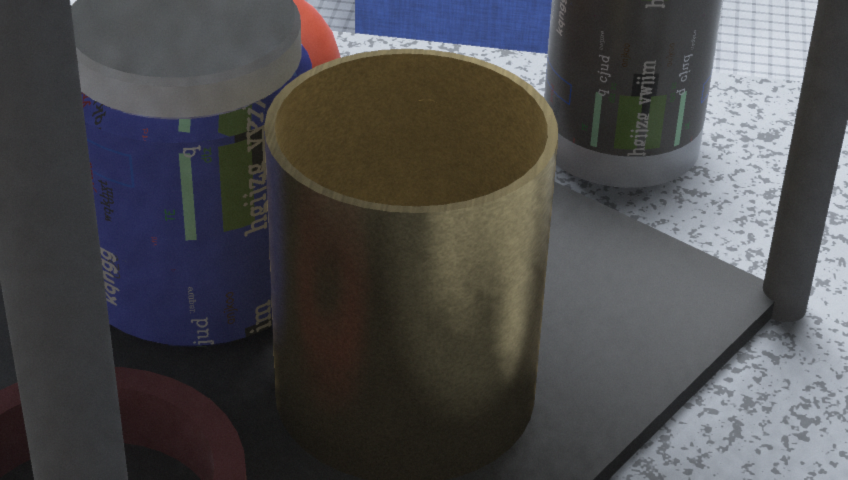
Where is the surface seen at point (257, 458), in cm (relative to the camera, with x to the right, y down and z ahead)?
(-5.2, 6.9, 52.0)

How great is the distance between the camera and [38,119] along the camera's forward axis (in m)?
0.248

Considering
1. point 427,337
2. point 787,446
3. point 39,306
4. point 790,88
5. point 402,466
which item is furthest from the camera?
point 790,88

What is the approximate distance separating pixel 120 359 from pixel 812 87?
0.245m

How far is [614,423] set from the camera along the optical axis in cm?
53.6

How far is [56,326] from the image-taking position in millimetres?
272

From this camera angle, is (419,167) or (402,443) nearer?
(402,443)

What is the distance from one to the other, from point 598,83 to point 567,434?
0.157m

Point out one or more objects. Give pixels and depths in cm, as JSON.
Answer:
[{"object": "jar", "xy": [184, 158], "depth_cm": 50.6}]

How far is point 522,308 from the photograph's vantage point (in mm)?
491

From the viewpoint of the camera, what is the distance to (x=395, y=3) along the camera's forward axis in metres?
1.813

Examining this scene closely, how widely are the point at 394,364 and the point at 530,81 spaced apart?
260 mm

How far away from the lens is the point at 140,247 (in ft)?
1.736

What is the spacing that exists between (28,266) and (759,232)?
1.361 feet

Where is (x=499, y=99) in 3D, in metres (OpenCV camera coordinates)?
(0.023, -0.043, 0.511)

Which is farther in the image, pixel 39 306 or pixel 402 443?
pixel 402 443

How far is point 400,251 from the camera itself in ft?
1.498

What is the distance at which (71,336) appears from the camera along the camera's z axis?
27.4 centimetres
